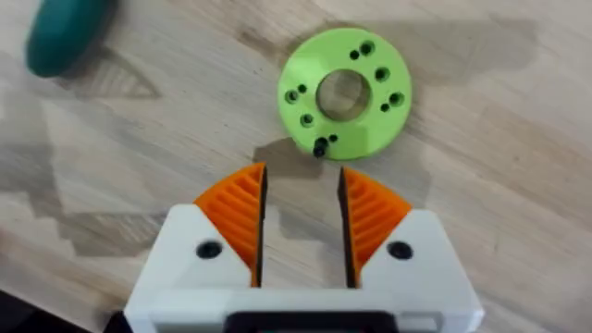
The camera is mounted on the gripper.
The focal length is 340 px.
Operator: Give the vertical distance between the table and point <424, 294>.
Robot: Its height is 17.1 cm.
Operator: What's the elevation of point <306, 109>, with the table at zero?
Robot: Its height is 1.9 cm.
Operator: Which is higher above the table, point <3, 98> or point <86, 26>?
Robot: Point <86, 26> is higher.
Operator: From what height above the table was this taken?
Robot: It's 25.2 cm up.
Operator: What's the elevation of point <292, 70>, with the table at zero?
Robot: It's 1.8 cm up.
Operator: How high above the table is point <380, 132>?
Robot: Its height is 1.6 cm.
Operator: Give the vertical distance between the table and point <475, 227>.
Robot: It's 0.0 cm up.
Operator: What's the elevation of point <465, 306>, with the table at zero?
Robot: It's 17.3 cm up.
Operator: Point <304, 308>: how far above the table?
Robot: It's 18.2 cm up.
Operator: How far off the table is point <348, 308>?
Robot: It's 18.1 cm up.
